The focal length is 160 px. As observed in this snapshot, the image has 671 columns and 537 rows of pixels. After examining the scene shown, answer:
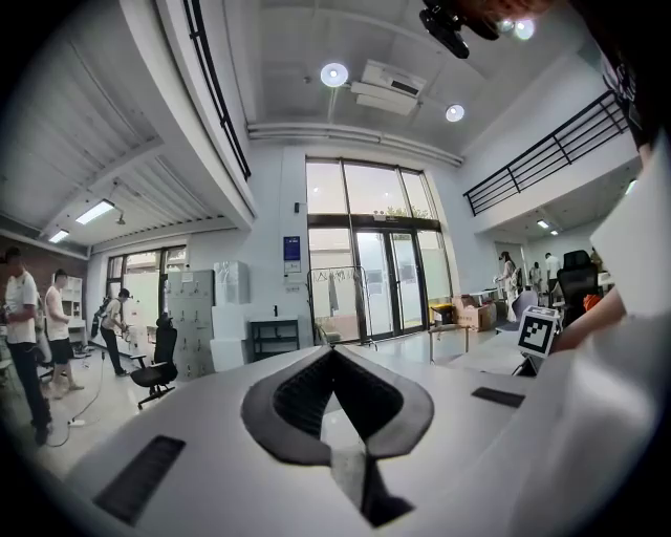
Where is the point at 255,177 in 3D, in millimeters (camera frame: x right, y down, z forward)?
(-1481, -1825, 2745)

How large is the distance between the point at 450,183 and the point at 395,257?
9.941 ft

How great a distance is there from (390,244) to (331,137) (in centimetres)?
275.3

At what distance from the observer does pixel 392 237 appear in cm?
325.6

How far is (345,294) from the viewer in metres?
2.843

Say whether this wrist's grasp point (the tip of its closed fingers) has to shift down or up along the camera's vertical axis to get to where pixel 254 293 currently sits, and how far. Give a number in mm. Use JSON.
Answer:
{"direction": "down", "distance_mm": 343}

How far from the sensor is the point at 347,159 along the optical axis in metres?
3.381

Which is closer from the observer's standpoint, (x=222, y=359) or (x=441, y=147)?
(x=222, y=359)

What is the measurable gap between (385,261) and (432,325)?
6.014ft

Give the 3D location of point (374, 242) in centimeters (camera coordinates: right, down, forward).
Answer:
(93.5, -53.8, 317.2)

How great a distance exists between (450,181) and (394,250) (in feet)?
9.726

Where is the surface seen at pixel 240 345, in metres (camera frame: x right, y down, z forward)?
(-1.189, 1.031, 1.841)

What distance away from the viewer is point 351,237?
10.023 ft

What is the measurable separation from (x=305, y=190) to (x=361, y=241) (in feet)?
4.901

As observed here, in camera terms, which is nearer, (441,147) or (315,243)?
(315,243)

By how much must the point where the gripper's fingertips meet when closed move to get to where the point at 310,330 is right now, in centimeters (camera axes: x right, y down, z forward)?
(-31.1, 96.2, 236.5)

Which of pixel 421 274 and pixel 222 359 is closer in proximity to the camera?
pixel 222 359

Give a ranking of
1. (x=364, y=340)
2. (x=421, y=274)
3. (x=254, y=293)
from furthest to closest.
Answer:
(x=421, y=274) → (x=364, y=340) → (x=254, y=293)

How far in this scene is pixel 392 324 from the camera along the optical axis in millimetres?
2962

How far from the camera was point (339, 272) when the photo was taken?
2.878 meters

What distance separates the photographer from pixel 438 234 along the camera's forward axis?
11.374ft

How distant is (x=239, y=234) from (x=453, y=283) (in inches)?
184.34

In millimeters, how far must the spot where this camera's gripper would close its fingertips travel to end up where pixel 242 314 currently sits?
2262

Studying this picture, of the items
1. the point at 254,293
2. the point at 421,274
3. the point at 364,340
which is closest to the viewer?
the point at 254,293

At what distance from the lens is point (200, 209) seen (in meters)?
2.098

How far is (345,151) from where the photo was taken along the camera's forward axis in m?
3.211

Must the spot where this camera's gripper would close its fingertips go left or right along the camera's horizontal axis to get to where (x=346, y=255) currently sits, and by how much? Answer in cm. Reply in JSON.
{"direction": "right", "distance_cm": 31.7}
